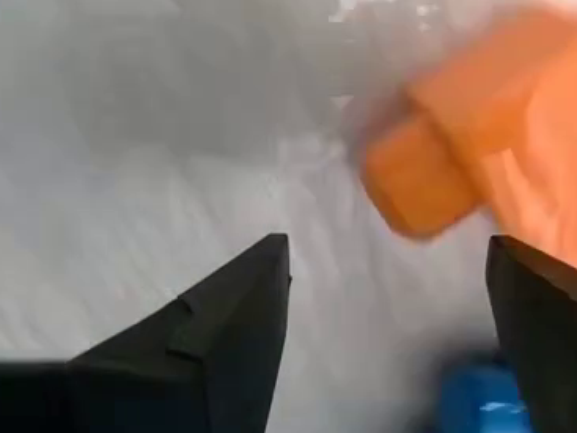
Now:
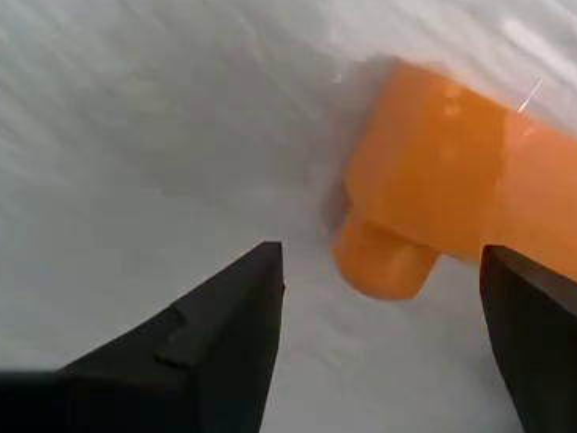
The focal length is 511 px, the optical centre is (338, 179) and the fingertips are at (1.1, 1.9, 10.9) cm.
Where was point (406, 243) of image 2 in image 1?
[457, 168]
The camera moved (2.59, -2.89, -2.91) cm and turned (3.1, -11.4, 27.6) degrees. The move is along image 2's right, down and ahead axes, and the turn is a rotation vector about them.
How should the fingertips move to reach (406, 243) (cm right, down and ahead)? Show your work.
Same point in image 1: (457, 168)
Lens distortion: small
Corrected for the turn = (457, 168) rotated by (-3.1, 11.4, -27.6) degrees = (553, 112)
Shift in x = 553 - 406 = 147 px
Pixels from centre = 553 - 338 = 215 px
Depth = (focal length * move right - pixels from centre * move ahead) / shift = (511 * 2.59 - 215 * (-2.91)) / 147 = (1323.49 - (-625.65)) / 147 = 1949.14 / 147 = 13.3 cm
Right of the camera = (x - centre x) * depth / focal length = (406 - 338) * 13.3 / 511 = 1.8 cm
Down from the camera = (y - centre y) * depth / focal length = (243 - 179) * 13.3 / 511 = 1.7 cm
From the fingertips = (right, down, depth) - fingertips = (1.8, 1.7, 13.3) - (1.1, 1.9, 10.9) = (0.7, -0.2, 2.4) cm
Between the fingers? no
